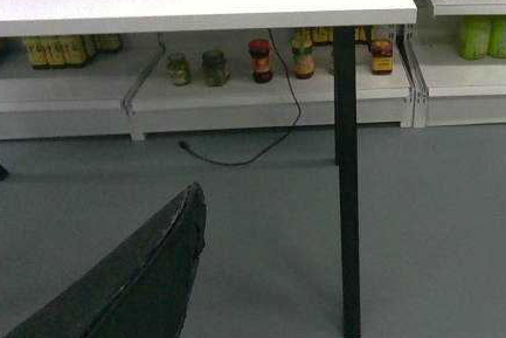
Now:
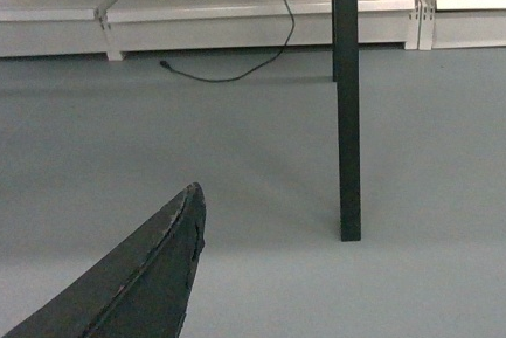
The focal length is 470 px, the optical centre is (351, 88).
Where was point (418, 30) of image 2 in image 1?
[413, 112]
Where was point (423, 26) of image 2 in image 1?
[417, 108]
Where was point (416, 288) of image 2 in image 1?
out of view
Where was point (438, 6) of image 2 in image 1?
[430, 93]
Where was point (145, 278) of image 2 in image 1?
on the gripper
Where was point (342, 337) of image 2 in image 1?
out of view
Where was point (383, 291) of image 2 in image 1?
out of view
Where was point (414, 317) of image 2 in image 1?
out of view
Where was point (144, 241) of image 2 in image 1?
on the gripper
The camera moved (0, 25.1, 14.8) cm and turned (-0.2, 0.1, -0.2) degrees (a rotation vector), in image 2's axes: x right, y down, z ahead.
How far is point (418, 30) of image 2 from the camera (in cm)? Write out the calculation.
In image 1: (413, 112)
Lens distortion: small
Corrected for the turn = (413, 112) rotated by (0.2, -0.1, 0.2) degrees = (412, 111)
Disparity in y = 111 - 30 = 81 px
Pixels from centre = 111 - 88 = 23 px
Depth = (focal length · move down - pixels from centre · move ahead) / disparity = (470 · 25.1 - 23 · 14.8) / 81 = (11797 - 340.4) / 81 = 11456.6 / 81 = 141.4 cm
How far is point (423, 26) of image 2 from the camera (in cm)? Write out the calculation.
In image 1: (417, 108)
Lens distortion: small
Corrected for the turn = (417, 108) rotated by (0.2, -0.1, 0.2) degrees = (416, 107)
Disparity in y = 107 - 26 = 81 px
Pixels from centre = 107 - 88 = 19 px
Depth = (focal length · move down - pixels from centre · move ahead) / disparity = (470 · 25.1 - 19 · 14.8) / 81 = (11797 - 281.2) / 81 = 11515.8 / 81 = 142.2 cm
